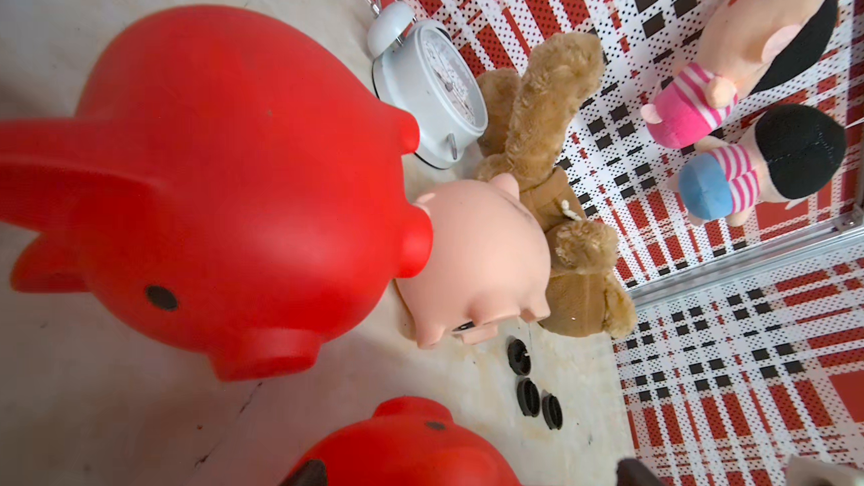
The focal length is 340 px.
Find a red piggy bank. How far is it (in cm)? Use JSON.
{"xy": [212, 201], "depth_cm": 8.2}
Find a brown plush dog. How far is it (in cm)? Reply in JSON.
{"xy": [533, 103], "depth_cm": 30.3}
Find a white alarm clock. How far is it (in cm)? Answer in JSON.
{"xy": [423, 78], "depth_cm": 28.9}
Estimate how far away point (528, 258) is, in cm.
21.5
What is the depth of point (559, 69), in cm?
28.9
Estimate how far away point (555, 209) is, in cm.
33.4
